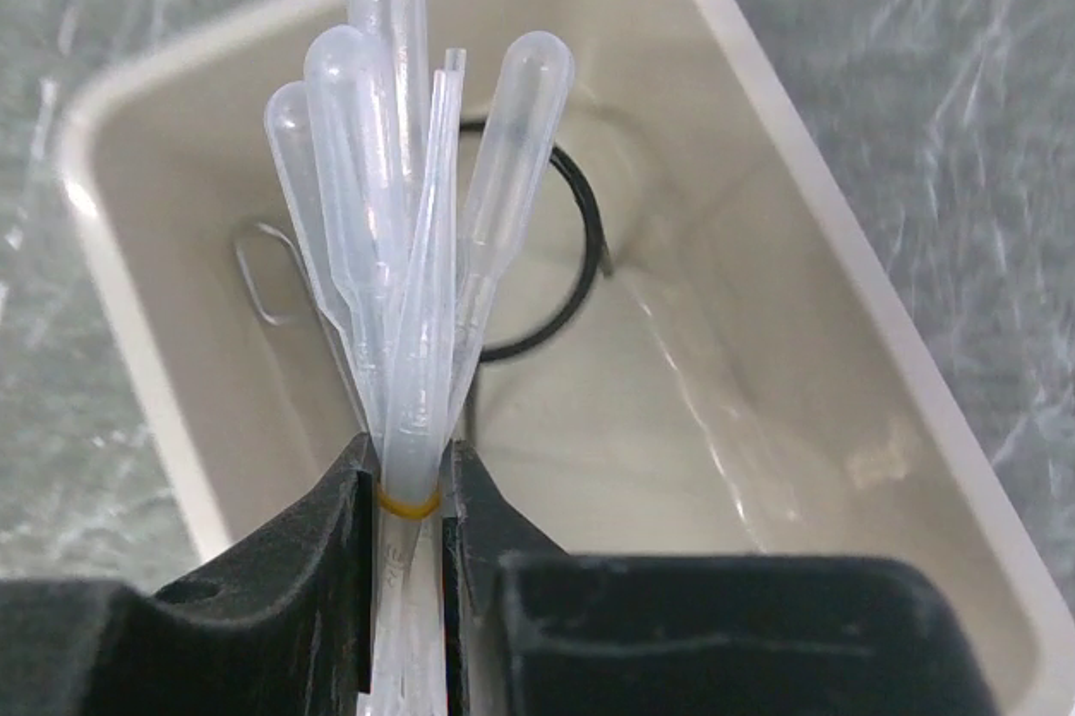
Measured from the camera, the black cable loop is 36 centimeters away.
